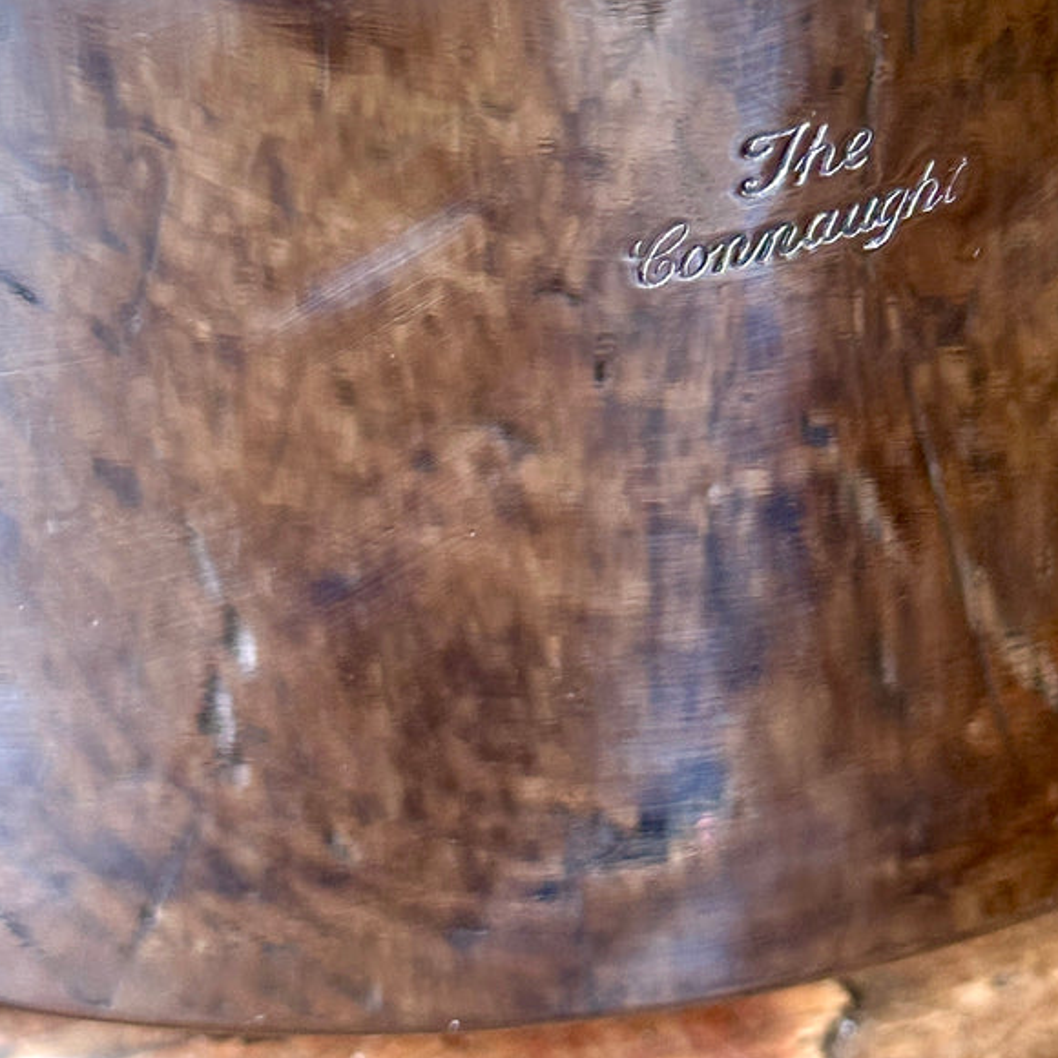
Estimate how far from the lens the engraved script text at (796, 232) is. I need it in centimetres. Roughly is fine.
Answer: 35cm.
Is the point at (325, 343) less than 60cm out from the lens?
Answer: yes
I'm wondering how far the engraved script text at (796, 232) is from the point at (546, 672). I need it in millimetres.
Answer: Best guess: 57mm.
